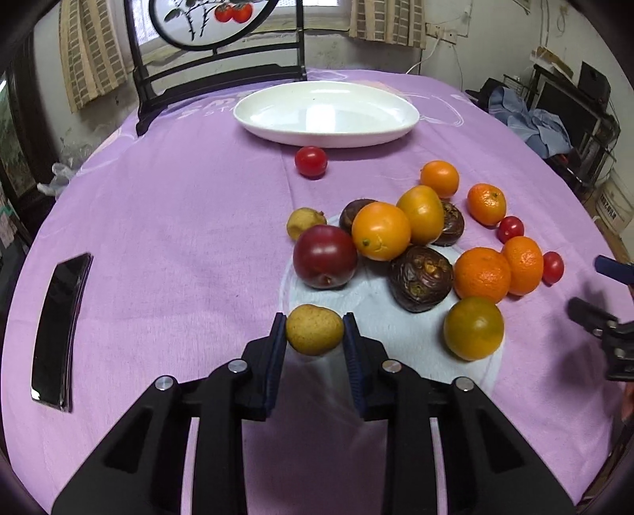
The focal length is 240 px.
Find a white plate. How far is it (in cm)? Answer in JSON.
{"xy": [320, 113], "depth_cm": 31.6}
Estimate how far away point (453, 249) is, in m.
0.174
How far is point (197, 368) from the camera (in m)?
0.124
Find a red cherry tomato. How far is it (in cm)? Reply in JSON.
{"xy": [511, 227], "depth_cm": 16.3}
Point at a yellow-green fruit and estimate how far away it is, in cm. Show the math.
Position in the image: (313, 328)
Endpoints: (308, 355), (319, 307)
Span in pixels = sqrt((319 - 308)^2 + (355 - 307)^2) = 49 px
Real span: about 2.3 cm
Depth = focal length * real span / span in pixels = 240 * 2.3 / 49 = 11.3 cm
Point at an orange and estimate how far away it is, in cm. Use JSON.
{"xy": [480, 272], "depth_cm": 12.8}
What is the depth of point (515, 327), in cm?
13.1
